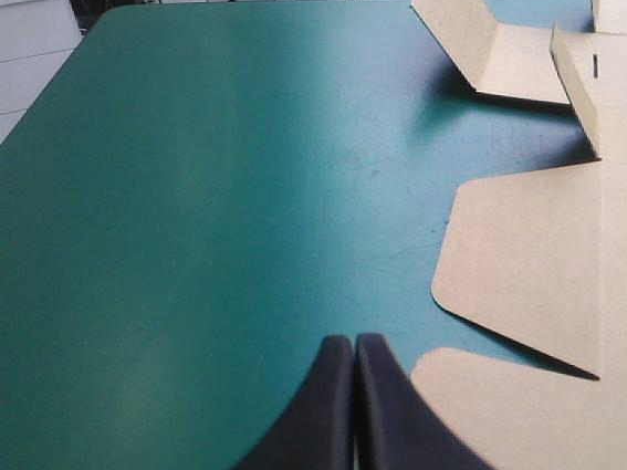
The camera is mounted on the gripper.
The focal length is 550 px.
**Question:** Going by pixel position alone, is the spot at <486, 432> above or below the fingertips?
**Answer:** below

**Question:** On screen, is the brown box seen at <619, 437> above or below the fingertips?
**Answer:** below

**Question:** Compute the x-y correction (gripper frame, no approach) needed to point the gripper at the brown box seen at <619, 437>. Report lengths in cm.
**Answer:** right 13.1 centimeters and down 11.8 centimeters

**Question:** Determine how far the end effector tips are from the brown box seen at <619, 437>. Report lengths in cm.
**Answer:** 21.0 centimeters

